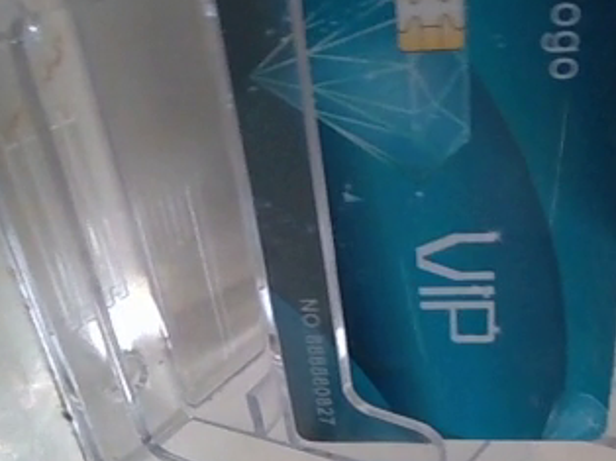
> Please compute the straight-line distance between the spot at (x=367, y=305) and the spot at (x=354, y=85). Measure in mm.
around 36 mm
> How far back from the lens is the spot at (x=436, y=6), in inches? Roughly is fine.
around 4 in
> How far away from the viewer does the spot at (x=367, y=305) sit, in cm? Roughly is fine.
around 12 cm
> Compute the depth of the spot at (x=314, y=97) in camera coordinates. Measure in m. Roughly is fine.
around 0.11 m
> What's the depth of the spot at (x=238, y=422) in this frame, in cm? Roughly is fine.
around 17 cm
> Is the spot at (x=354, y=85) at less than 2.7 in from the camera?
no
